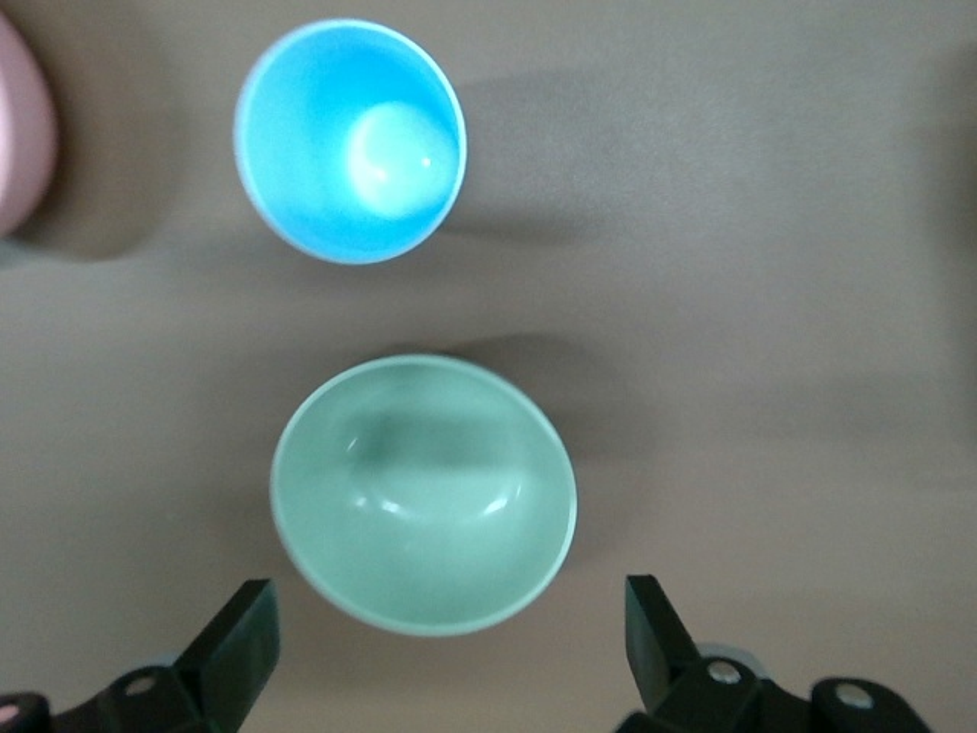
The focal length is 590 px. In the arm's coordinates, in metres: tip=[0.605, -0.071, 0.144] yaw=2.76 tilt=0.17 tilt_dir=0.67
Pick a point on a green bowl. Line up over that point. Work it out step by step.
Green bowl: pixel (425, 492)
Going straight down, the gripper lands at: (491, 418)
Gap right in the picture ≈ -0.036 m
Gap up in the picture ≈ -0.046 m
Picture right, in the arm's axes = (cos(yaw), sin(yaw)) = (cos(2.76), sin(2.76)) = (-0.928, 0.372)
Picture up, in the arm's axes = (-sin(yaw), cos(yaw)) = (-0.372, -0.928)
Move = gap right × picture right + gap up × picture up = -0.036 × (-0.928, 0.372) + (-0.046) × (-0.372, -0.928) = (0.051, 0.029) m
Target = tip + move = (0.605, -0.071) + (0.051, 0.029) = (0.656, -0.042) m
Distance to move = √(0.051² + 0.029²) = 0.059 m
Lined up before moving (within 0.02 m)? 0.059 ≥ 0.02, so no
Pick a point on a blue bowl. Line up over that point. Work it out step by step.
Blue bowl: pixel (351, 145)
Going straight down, the gripper lands at: (491, 418)
Gap right in the picture ≈ -0.065 m
Gap up in the picture ≈ 0.130 m
Picture right, in the arm's axes = (cos(yaw), sin(yaw)) = (cos(2.76), sin(2.76)) = (-0.928, 0.372)
Picture up, in the arm's axes = (-sin(yaw), cos(yaw)) = (-0.372, -0.928)
Move = gap right × picture right + gap up × picture up = -0.065 × (-0.928, 0.372) + 0.130 × (-0.372, -0.928) = (0.012, -0.145) m
Target = tip + move = (0.605, -0.071) + (0.012, -0.145) = (0.617, -0.216) m
Distance to move = √(0.012² + (-0.145)²) = 0.145 m
Lined up before moving (within 0.02 m)? 0.145 ≥ 0.02, so no
